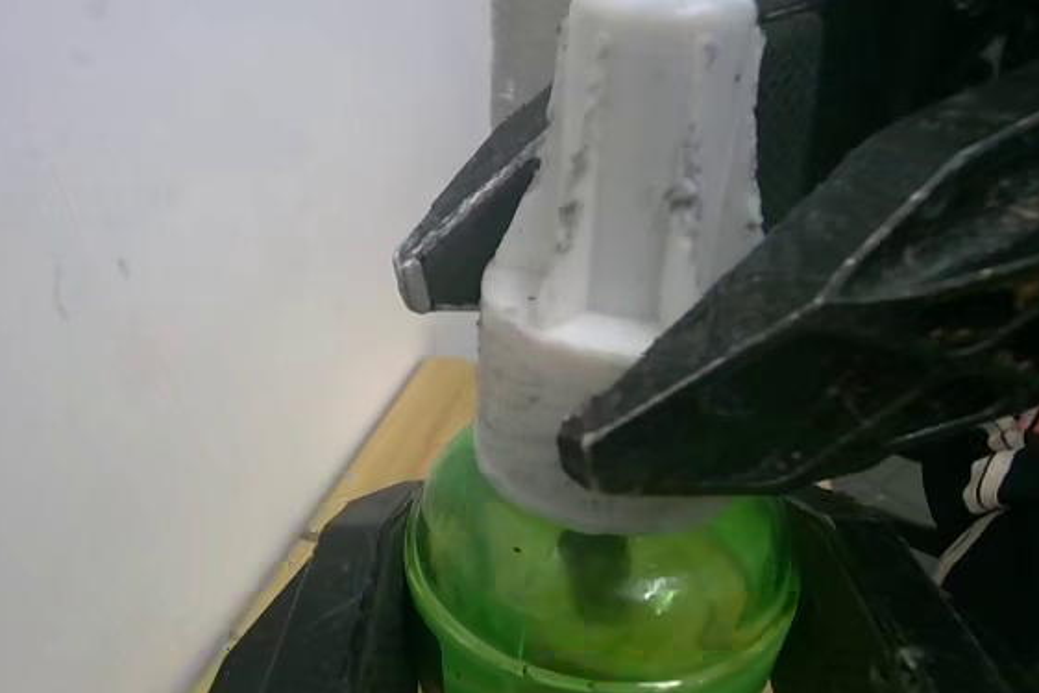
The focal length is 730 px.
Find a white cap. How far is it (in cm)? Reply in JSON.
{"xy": [638, 213], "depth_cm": 5.3}
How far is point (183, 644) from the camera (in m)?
0.325
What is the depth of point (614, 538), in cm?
6.4
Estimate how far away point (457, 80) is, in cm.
62.5
